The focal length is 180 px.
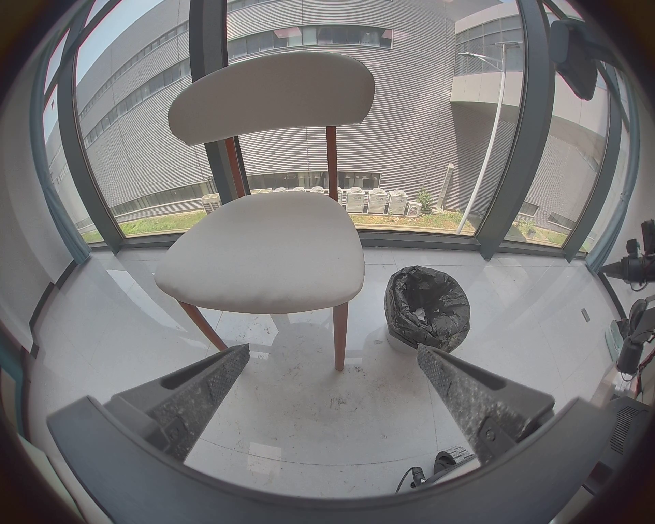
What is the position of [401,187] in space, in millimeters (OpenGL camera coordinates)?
(374, 379, -823)

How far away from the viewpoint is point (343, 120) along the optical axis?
316 mm

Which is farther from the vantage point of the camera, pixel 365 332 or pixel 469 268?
pixel 469 268

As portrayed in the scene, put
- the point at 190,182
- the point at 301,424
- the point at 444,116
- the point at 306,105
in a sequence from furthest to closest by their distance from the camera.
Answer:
the point at 190,182, the point at 444,116, the point at 301,424, the point at 306,105

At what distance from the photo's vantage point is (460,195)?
0.809 meters

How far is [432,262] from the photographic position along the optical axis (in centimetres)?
89.2

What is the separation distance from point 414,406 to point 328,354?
33.2 centimetres

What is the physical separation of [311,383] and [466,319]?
19.38 inches

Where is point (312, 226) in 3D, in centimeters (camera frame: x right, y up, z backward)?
(-3.1, 7.2, -35.3)

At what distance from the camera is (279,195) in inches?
18.10

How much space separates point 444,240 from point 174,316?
150.3 cm

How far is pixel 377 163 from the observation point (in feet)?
2.461

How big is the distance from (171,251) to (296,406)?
0.531 meters

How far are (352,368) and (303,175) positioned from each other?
2.781 ft

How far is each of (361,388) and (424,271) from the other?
42.1 cm

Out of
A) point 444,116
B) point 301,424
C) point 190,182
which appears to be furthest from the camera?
point 190,182

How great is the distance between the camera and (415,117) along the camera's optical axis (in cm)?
58.5

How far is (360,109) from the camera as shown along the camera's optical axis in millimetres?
284

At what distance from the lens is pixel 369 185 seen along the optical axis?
32.68 inches

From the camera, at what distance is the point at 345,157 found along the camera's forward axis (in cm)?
74.2

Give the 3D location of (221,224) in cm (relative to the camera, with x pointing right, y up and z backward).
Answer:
(-24.0, 8.6, -35.8)

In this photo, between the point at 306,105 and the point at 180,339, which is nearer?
the point at 306,105

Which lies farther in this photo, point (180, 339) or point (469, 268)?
point (469, 268)
